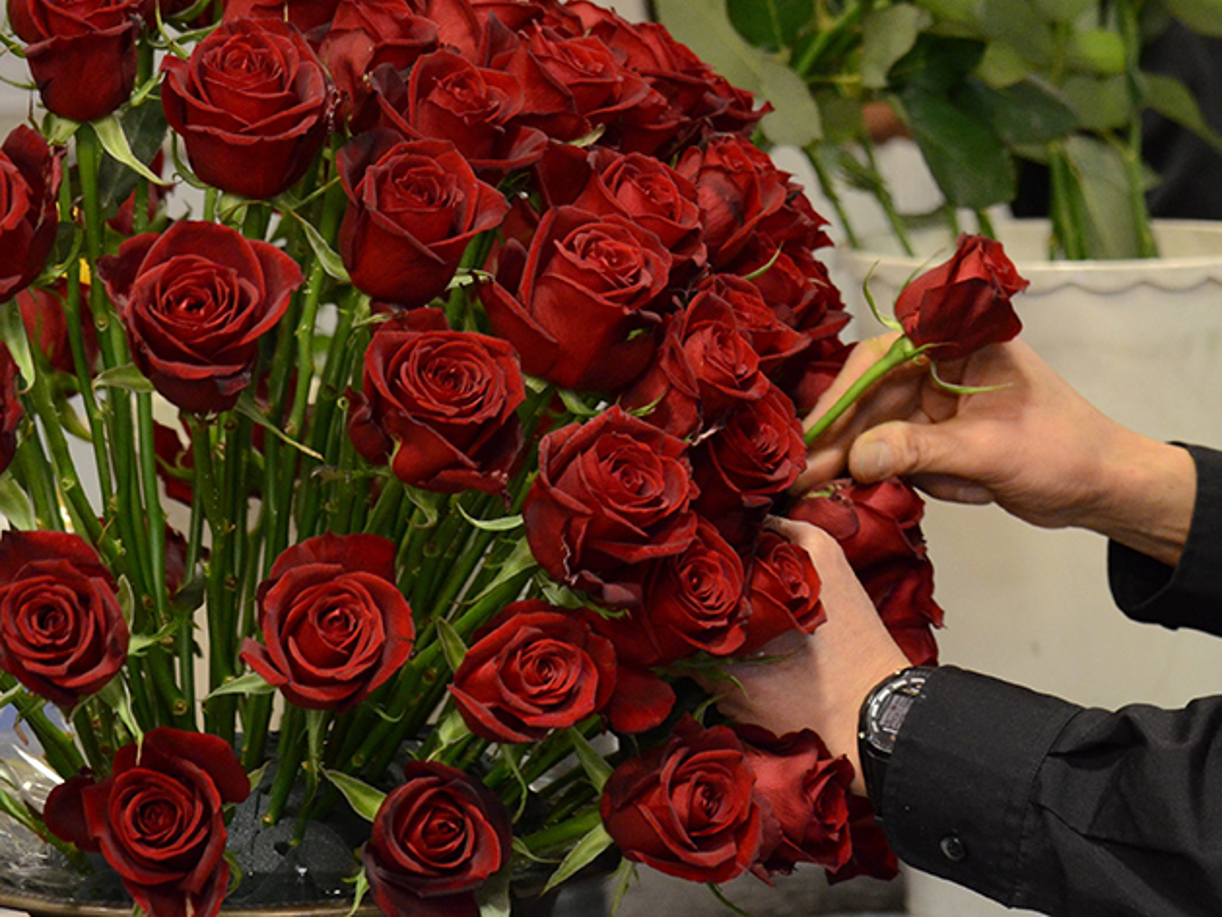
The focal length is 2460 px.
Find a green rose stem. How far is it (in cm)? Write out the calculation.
Position in the image: (214, 581)
Opposite edges: (206, 422), (230, 741)
Span in the image = √((230 - 206)² + (741 - 422)²) = 320 px
Physical span ≈ 11.1 cm
Distance = focal length · physical span / span in the image = 2460 · 11.1 / 320 = 85.3 cm
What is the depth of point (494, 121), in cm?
81.6
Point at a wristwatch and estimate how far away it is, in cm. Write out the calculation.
Position in the image: (886, 723)
Opposite edges: (869, 797), (906, 667)
Span in the image = √((906 - 869)² + (797 - 667)²) = 135 px
Physical span ≈ 5.2 cm
Distance = focal length · physical span / span in the image = 2460 · 5.2 / 135 = 94.8 cm
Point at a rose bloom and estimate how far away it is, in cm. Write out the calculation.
Position in the image: (199, 307)
Opposite edges: (189, 222), (208, 412)
Span in the image = √((208 - 189)² + (412 - 222)²) = 191 px
Physical span ≈ 6.0 cm
Distance = focal length · physical span / span in the image = 2460 · 6.0 / 191 = 77.3 cm
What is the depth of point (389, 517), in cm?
86.3
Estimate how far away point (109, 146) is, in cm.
82.4
